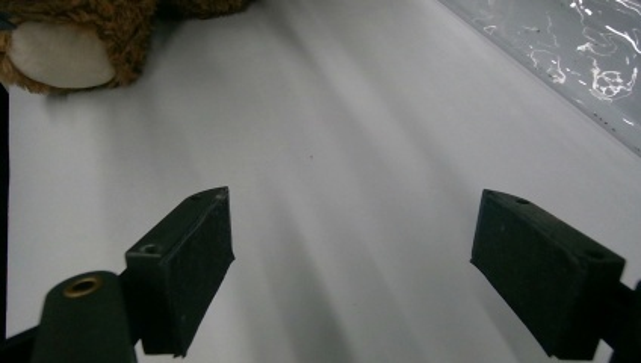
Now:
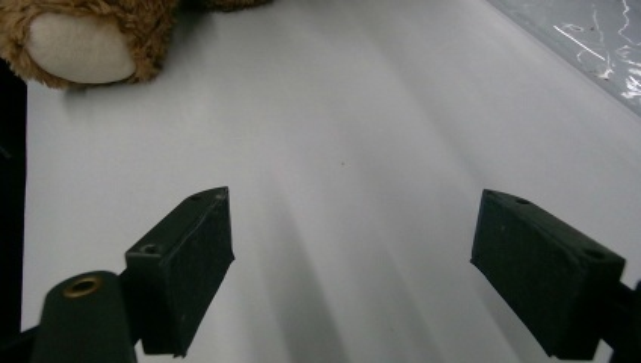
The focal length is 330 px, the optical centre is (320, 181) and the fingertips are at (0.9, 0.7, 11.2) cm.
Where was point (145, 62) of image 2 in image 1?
[125, 67]
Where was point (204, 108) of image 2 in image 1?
[188, 110]
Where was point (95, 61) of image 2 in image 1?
[76, 66]
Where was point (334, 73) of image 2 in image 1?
[307, 75]
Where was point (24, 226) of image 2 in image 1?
[9, 225]
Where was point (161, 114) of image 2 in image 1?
[141, 116]
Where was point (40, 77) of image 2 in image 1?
[22, 83]
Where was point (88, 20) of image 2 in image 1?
[68, 28]
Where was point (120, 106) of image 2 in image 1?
[101, 109]
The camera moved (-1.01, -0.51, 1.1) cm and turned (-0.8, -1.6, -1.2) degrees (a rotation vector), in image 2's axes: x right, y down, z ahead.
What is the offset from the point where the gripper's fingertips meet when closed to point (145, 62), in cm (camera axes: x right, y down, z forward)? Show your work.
Match in image 1: (125, 67)
Lens distortion: small
Without the rotation = (125, 67) rotated by (0.8, 1.6, 1.2) degrees = (139, 60)
Disparity in x = 139 - 145 = -6 px, too small to triangulate
Depth ≈ 18.8 cm
Right of the camera = (x - centre x) × depth / focal length = (145 - 320) × 18.8 / 330 = -10.0 cm
Down from the camera = (y - centre y) × depth / focal length = (62 - 181) × 18.8 / 330 = -6.8 cm
From the fingertips = (right, down, depth) - fingertips = (-10.0, -6.8, 18.8) - (0.9, 0.7, 11.2) = (-10.9, -7.5, 7.6) cm
Would closing now pinch that exact spot? no
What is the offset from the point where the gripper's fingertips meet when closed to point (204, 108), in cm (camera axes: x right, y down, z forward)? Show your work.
Match in image 1: (188, 110)
Lens distortion: small
Without the rotation = (188, 110) rotated by (0.8, 1.6, 1.2) degrees = (200, 103)
Disparity in y = 103 - 108 = -5 px, too small to triangulate
Depth ≈ 18.5 cm
Right of the camera = (x - centre x) × depth / focal length = (204 - 320) × 18.5 / 330 = -6.5 cm
Down from the camera = (y - centre y) × depth / focal length = (108 - 181) × 18.5 / 330 = -4.1 cm
From the fingertips = (right, down, depth) - fingertips = (-6.5, -4.1, 18.5) - (0.9, 0.7, 11.2) = (-7.4, -4.8, 7.3) cm
Would closing now pinch that exact spot? no
